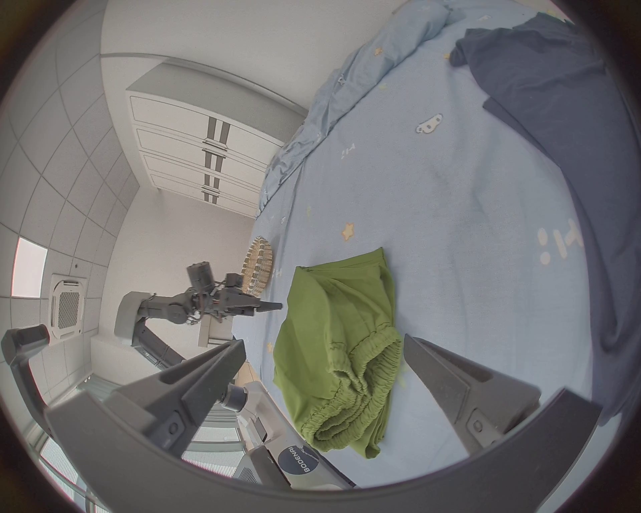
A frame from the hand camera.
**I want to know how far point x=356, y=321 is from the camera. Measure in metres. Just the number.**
0.209

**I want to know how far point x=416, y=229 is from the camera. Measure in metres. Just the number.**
0.203

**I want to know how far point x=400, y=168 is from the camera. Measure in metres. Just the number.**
0.247

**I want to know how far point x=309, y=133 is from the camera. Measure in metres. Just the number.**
0.626

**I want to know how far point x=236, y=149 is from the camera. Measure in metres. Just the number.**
1.309

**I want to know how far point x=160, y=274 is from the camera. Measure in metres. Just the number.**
2.242

